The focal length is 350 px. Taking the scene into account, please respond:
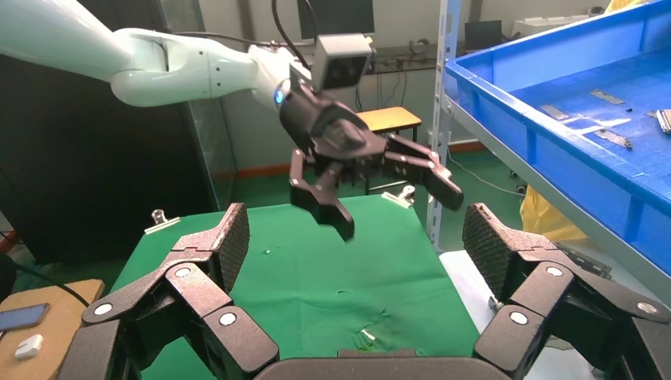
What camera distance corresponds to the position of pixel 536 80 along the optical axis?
0.52m
